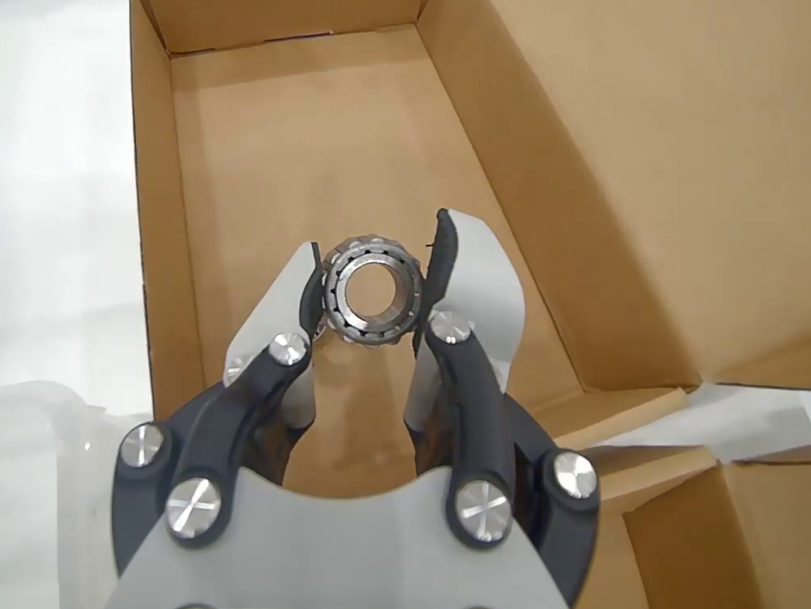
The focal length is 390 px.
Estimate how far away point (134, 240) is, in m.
0.23
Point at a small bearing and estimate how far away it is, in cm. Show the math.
Position in the image: (359, 252)
Endpoints: (372, 235), (374, 346)
Size in the image = √((374 - 372)² + (346 - 235)²) = 111 px
True size ≈ 3.5 cm
Distance from the camera = focal length × true size / size in the image = 390 × 3.5 / 111 = 12.3 cm
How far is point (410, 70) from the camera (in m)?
0.29
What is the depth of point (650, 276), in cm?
16.6
